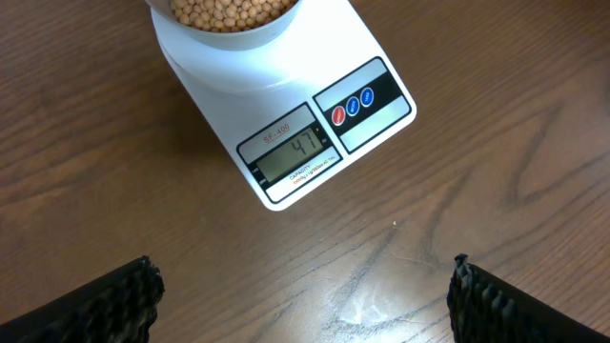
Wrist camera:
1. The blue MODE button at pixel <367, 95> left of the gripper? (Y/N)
N
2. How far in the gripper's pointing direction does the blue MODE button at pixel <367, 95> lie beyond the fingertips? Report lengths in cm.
Around 18.6 cm
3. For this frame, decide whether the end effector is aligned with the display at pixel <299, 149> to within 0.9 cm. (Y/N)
N
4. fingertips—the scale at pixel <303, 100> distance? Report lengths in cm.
Around 17.7 cm
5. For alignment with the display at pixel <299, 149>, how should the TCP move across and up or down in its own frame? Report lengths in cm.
0.6 cm left; 2.1 cm down
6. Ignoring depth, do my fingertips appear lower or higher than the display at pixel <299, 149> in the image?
Lower
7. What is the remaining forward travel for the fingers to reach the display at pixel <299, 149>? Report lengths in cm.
Around 16.0 cm
